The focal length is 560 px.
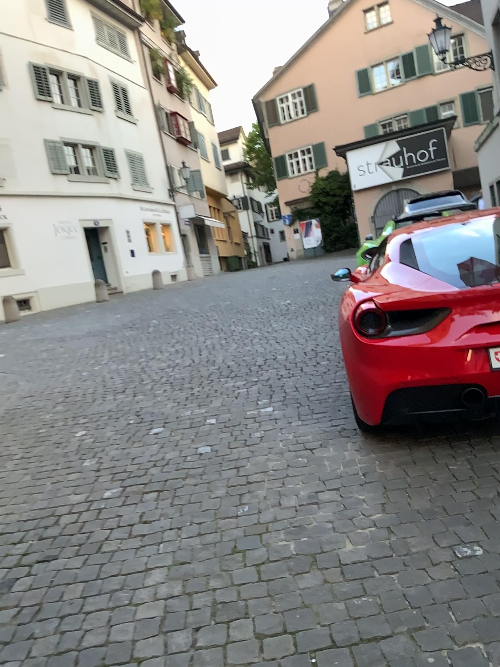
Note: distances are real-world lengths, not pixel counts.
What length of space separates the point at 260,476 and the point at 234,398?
5.34ft

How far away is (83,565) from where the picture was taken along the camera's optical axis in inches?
99.6

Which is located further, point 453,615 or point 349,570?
point 349,570

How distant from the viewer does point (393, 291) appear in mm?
3078

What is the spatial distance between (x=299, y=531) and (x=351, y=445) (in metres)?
0.95

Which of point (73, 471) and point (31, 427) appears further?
point (31, 427)

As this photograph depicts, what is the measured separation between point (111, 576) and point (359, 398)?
1.54 m

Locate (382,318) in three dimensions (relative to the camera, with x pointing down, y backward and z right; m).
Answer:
(-0.04, -2.98, 0.72)

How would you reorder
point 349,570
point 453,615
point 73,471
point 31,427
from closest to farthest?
point 453,615 → point 349,570 → point 73,471 → point 31,427

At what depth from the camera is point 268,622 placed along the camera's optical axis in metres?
1.97

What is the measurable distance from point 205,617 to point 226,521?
2.20 feet

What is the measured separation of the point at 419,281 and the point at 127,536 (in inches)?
83.9

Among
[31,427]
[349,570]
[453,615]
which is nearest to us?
[453,615]

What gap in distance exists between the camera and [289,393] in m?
4.59

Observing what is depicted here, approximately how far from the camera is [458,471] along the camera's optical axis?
276cm

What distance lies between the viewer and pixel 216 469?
335 centimetres

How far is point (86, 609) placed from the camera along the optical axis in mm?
2213

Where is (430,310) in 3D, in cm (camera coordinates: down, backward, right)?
(-8, -287, 94)

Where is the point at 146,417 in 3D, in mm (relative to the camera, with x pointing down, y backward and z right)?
(756, -4637, -859)

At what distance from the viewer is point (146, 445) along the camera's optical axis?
396cm

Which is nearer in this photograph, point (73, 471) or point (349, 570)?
point (349, 570)

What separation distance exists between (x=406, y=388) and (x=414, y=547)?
86 centimetres

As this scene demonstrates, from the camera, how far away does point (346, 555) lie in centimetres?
226
